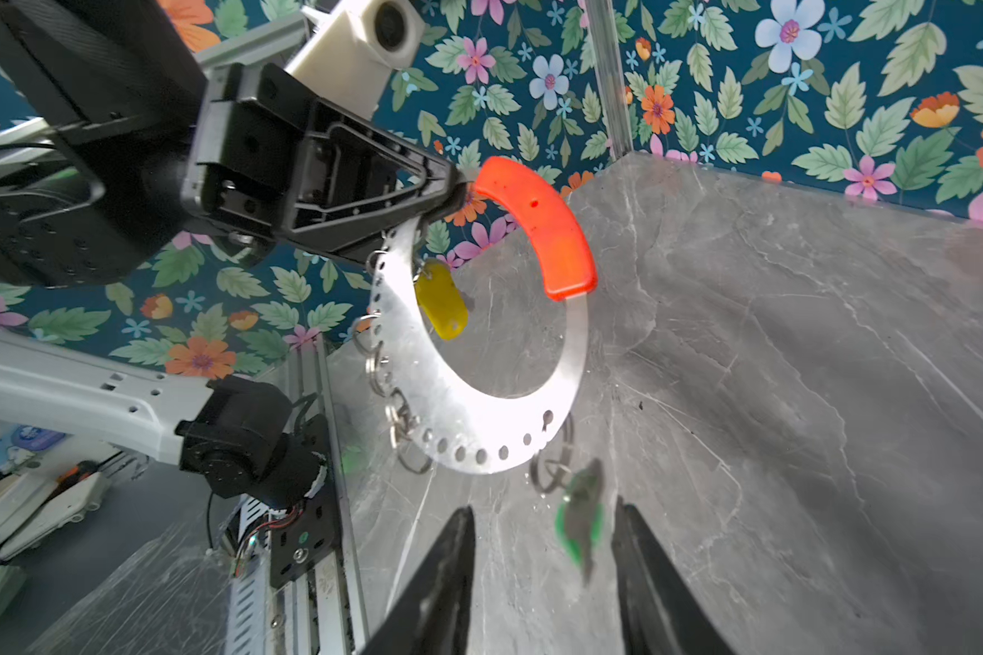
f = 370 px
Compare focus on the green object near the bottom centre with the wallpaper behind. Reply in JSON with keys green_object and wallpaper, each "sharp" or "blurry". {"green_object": "blurry", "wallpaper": "sharp"}
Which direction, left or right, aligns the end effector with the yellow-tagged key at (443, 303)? left
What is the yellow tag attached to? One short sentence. The yellow tag hangs from the curved metal piece held by the black gripper.
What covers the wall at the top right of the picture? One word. wallpaper
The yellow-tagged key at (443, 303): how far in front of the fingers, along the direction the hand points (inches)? 3.9 inches
